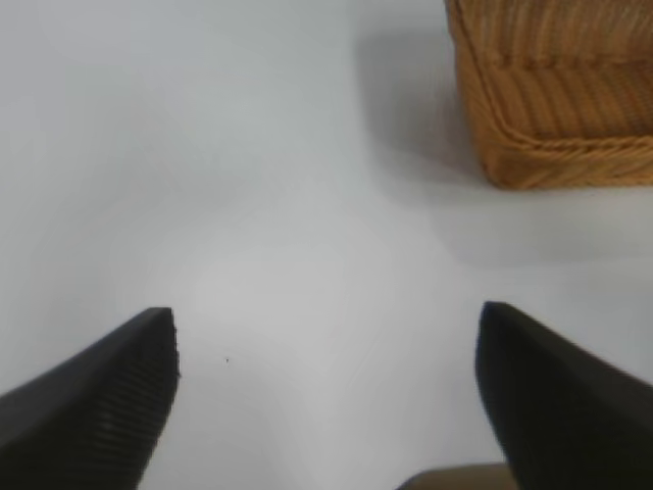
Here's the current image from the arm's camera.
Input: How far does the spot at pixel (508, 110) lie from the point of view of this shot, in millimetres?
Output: 464 millimetres
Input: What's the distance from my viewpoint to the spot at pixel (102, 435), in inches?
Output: 3.4 inches
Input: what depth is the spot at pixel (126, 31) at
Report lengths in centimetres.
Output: 51.7 centimetres
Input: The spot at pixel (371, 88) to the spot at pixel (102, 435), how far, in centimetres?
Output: 45.0 centimetres
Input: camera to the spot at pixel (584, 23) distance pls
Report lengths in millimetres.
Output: 485 millimetres
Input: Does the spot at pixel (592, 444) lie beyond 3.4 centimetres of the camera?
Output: yes
